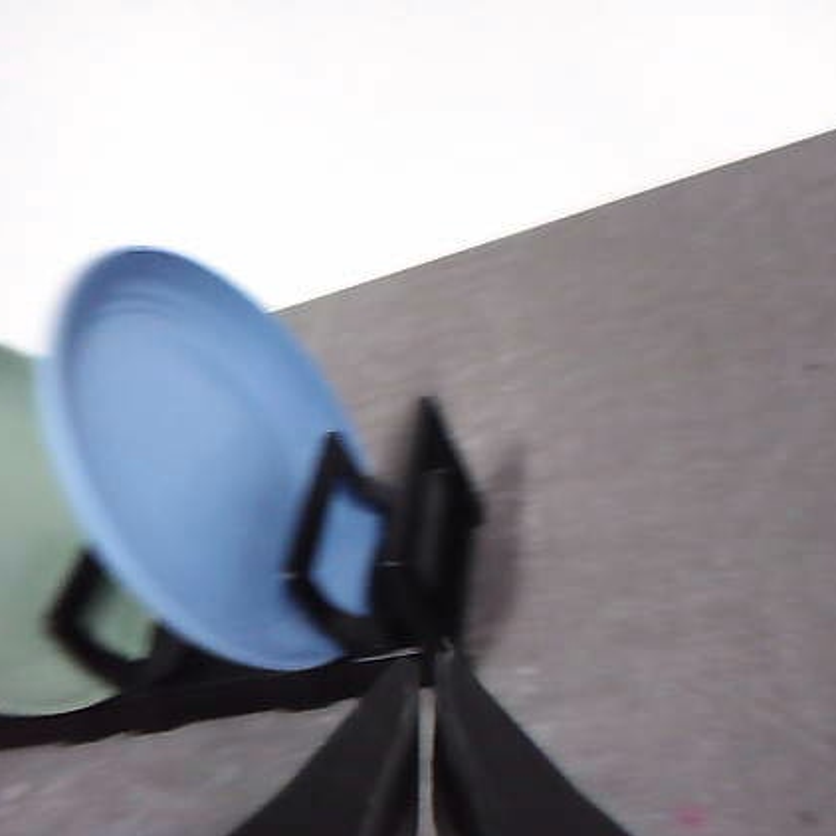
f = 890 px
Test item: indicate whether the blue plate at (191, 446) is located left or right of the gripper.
Left
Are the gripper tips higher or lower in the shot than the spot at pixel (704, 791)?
Higher
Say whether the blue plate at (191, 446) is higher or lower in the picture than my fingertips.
Higher
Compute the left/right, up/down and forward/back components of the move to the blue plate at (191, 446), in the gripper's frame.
Left: 105mm; down: 64mm; forward: 279mm
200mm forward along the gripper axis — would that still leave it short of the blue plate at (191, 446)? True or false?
True
